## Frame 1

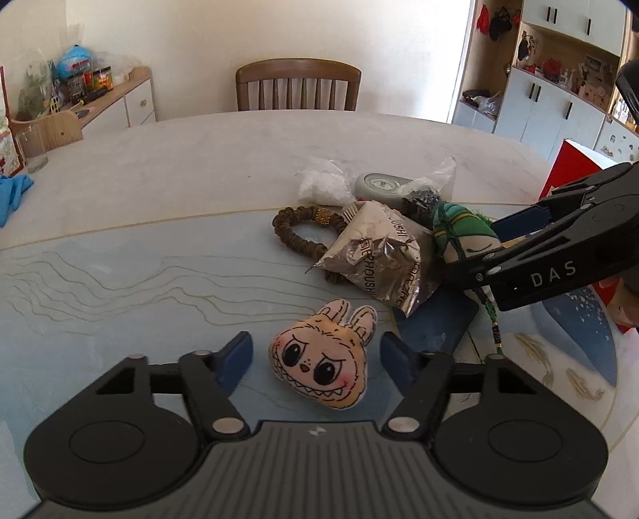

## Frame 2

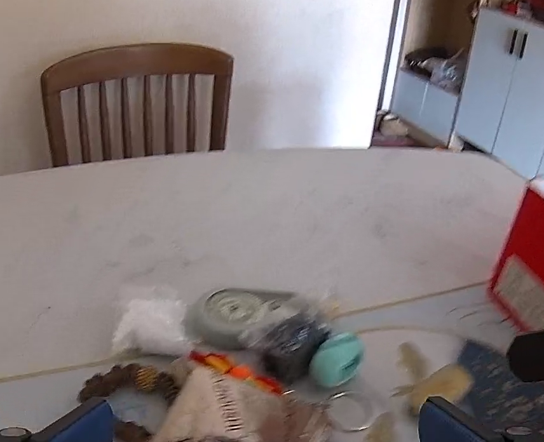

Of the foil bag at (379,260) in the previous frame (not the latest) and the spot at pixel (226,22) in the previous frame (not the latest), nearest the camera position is the foil bag at (379,260) in the previous frame (not the latest).
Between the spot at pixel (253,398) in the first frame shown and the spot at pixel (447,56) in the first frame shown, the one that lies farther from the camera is the spot at pixel (447,56) in the first frame shown.
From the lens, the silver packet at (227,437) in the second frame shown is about 19.1 cm away.
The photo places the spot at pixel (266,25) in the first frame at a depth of 79.5 cm.
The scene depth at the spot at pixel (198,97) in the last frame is 113.9 cm.
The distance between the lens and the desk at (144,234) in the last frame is 40.7 cm.
